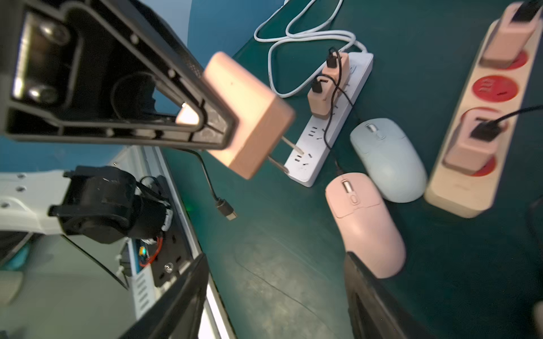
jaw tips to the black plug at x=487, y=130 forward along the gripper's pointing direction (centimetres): 9.8
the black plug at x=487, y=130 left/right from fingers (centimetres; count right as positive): +18.6
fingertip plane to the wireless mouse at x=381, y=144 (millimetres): 165
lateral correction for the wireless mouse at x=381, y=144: right
